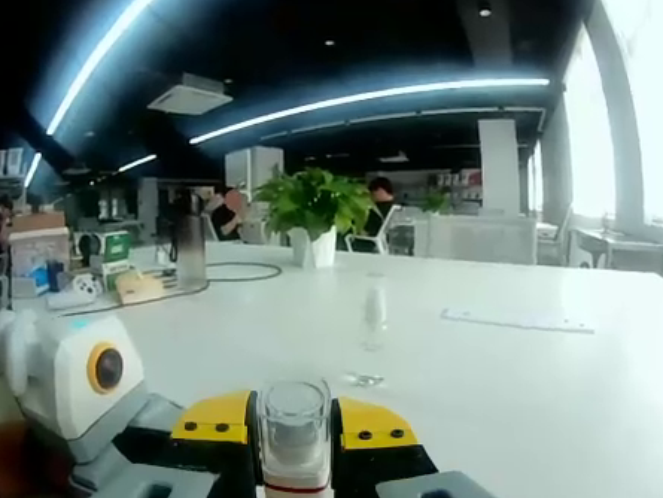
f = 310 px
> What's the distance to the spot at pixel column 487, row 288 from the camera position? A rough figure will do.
Around 0.71 meters
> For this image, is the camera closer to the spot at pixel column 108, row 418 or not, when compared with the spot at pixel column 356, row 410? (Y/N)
N
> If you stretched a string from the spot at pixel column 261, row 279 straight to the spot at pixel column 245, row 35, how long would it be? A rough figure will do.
Around 2.80 meters
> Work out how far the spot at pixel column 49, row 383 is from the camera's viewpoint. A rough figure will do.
Around 0.09 meters
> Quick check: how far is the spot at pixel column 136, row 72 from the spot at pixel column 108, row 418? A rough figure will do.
Around 3.98 meters
